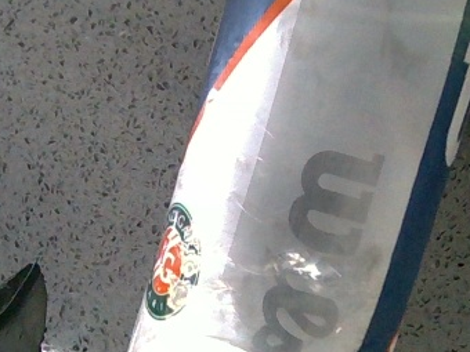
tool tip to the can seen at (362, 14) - 6.0 centimeters
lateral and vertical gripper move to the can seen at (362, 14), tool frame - right 2.2 centimeters, then up 3.8 centimeters
